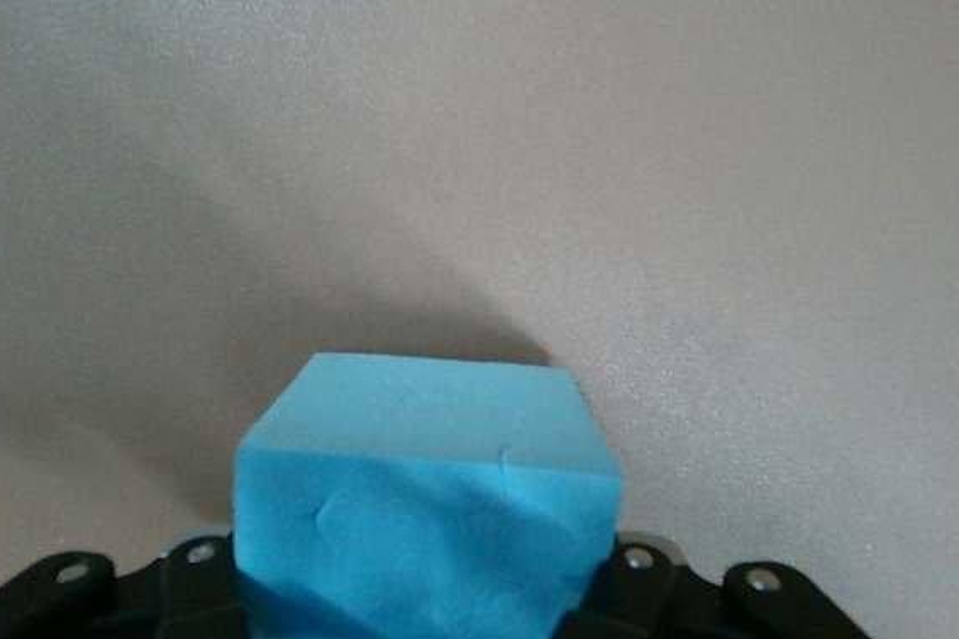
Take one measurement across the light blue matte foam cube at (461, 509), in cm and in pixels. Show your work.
Physical size ≈ 6.1 cm
Edges: (236, 509), (617, 509)
Size in pixels = 617 - 236 = 381 px
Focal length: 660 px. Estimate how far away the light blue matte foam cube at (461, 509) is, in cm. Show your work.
Distance = focal length · physical size / size in pixels = 660 · 6.1 / 381 = 10.6 cm
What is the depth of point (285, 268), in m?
0.159
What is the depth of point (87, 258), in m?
0.155
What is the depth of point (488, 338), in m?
0.165
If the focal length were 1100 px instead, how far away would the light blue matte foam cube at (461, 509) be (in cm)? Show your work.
Distance = focal length · physical size / size in pixels = 1100 · 6.1 / 381 = 17.6 cm
